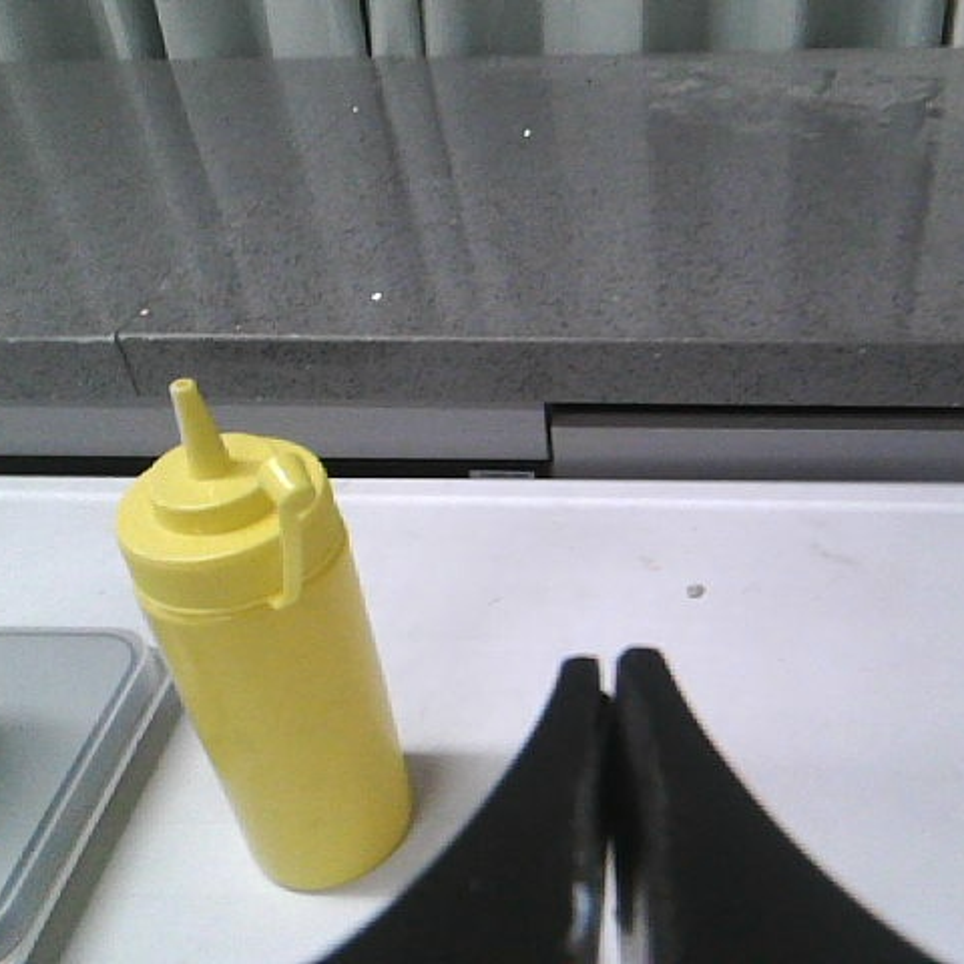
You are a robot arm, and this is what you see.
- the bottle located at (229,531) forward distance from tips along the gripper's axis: 154 mm
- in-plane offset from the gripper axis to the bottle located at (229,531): left by 110 mm, down by 45 mm
